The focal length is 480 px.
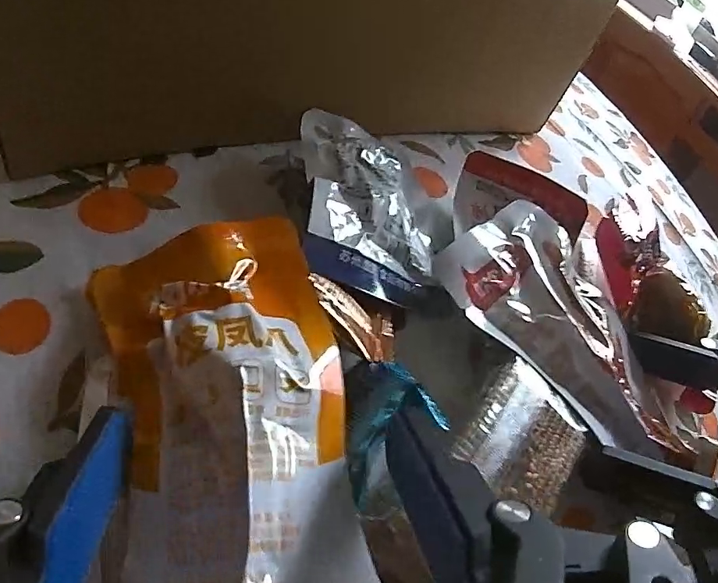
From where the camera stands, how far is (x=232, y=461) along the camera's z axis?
0.097 meters

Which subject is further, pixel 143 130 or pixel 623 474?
pixel 143 130

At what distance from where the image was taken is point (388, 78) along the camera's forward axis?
0.657 ft

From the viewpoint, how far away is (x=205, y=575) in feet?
0.271

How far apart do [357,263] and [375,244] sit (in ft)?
0.047

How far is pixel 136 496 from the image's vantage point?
3.96 inches

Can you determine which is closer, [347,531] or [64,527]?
[64,527]

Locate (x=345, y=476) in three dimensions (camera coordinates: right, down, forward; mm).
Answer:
(-2, 45, 112)

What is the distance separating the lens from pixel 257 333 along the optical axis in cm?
11.8

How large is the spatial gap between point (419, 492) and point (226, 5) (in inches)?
6.04

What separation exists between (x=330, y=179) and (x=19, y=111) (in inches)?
4.64

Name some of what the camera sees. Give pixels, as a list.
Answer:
- orange-and-clear snack pouch [243,423]

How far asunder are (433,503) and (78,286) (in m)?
0.127

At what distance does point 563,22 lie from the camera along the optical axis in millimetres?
208

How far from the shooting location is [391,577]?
110 millimetres

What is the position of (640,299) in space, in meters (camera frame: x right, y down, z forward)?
(0.134, 0.004, 0.198)

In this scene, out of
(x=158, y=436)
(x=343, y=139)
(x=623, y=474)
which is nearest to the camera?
(x=158, y=436)

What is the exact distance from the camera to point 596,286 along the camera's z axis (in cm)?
19.1
